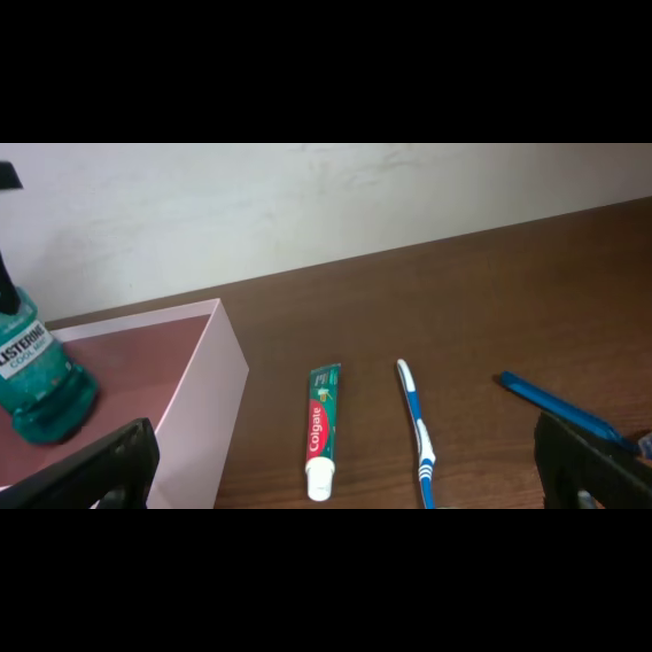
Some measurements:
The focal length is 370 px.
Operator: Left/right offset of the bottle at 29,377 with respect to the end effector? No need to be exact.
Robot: Left: 0.26 metres
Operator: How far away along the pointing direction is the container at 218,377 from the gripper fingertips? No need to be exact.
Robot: ~0.19 metres
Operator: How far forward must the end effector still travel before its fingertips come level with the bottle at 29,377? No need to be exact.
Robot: ~0.19 metres
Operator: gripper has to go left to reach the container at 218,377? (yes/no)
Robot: Yes
